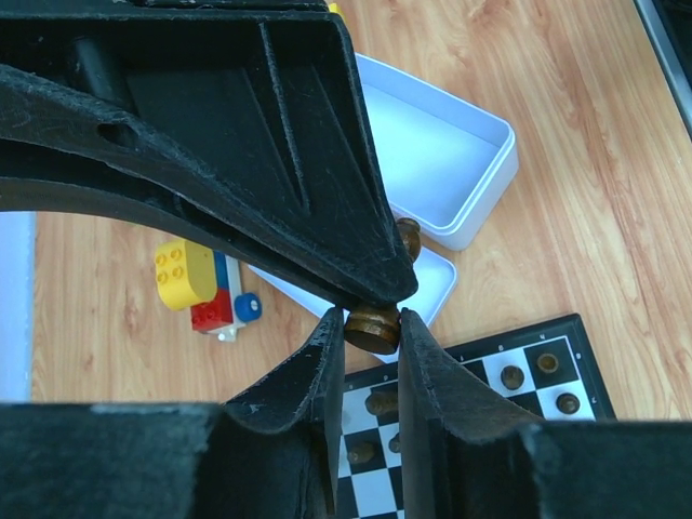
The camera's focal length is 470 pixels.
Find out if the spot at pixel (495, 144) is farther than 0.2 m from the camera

Yes.

